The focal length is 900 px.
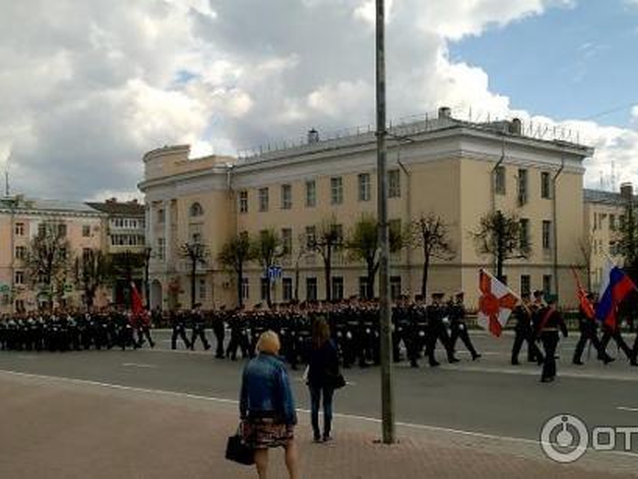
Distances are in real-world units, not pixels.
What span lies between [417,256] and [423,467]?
44.3 metres

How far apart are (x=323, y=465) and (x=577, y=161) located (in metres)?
52.7

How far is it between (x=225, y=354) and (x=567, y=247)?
35.9 m

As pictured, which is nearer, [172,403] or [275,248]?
[172,403]

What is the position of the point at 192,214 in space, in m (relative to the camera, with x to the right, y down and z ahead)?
(-9.59, -1.89, 68.37)

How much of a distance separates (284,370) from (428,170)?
1772 inches

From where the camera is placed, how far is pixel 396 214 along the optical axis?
180ft

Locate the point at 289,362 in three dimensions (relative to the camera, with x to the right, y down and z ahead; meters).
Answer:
(-0.79, 3.30, 24.15)

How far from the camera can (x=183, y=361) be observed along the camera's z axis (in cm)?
2694

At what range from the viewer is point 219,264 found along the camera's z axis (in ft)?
215

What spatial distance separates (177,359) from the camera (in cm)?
2767

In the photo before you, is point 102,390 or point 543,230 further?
point 543,230

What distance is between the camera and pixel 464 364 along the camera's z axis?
22.4m

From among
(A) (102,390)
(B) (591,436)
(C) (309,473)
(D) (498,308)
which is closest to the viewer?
(C) (309,473)

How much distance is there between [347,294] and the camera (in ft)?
191

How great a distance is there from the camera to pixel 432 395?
16329 millimetres

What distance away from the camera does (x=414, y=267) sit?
176 ft

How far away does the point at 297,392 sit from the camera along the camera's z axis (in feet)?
57.7

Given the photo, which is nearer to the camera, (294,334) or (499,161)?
(294,334)

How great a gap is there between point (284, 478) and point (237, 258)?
52534 mm

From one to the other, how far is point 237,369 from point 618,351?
10362 mm

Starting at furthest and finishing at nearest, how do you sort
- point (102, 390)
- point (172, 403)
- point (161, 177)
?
point (161, 177) > point (102, 390) > point (172, 403)

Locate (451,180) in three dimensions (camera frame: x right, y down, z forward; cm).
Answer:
(749, -335, 5112)
